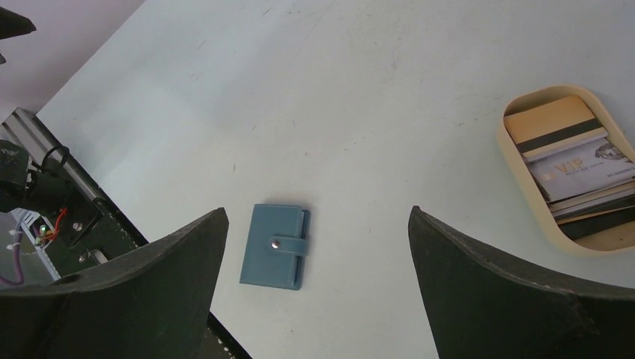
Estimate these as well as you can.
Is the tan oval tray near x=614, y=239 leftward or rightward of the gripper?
Hmm, right.

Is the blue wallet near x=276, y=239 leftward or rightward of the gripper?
Hmm, left.

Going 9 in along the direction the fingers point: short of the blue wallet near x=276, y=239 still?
no

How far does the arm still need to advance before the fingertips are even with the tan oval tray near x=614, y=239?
I'd say 7.6 cm.

